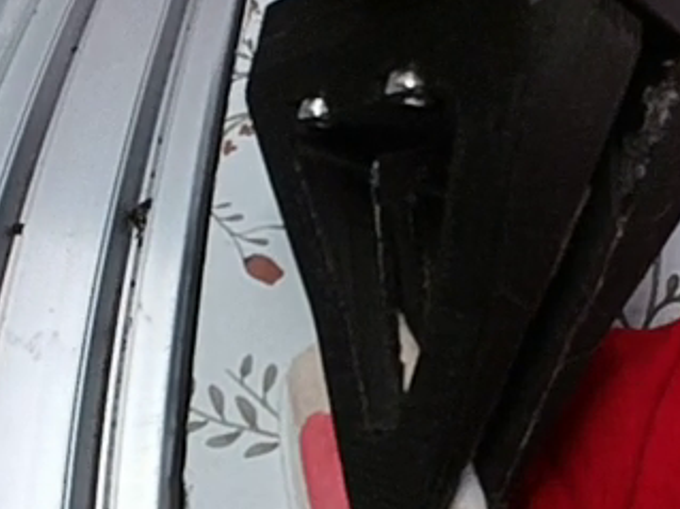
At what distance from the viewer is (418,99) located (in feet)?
0.293

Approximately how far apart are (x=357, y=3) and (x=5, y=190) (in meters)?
0.101

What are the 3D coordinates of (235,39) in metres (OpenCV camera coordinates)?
(-0.028, -0.057, 0.186)

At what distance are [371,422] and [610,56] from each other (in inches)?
2.31

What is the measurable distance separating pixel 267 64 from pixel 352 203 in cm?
2.7

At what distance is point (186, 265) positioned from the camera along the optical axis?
14.8 centimetres

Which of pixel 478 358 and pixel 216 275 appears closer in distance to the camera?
pixel 478 358

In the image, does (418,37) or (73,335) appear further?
(73,335)

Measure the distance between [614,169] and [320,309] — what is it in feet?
0.158

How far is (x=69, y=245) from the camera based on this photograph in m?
0.150

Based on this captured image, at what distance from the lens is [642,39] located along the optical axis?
0.291 ft

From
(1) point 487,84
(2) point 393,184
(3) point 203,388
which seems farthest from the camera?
(3) point 203,388

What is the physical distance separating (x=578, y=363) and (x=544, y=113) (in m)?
0.039

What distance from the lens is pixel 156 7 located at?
194 mm

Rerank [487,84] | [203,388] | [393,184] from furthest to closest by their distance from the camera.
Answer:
[203,388], [393,184], [487,84]

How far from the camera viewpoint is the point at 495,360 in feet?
0.290

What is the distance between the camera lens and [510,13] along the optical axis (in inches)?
2.95

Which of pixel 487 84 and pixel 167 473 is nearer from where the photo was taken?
pixel 487 84

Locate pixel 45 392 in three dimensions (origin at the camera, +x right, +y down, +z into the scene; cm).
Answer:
(-5.7, 2.5, 13.2)

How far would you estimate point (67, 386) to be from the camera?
132 millimetres

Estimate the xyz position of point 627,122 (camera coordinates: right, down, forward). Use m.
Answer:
(0.039, -0.019, 0.093)

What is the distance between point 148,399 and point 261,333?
2.5 cm

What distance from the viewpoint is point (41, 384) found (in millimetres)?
132
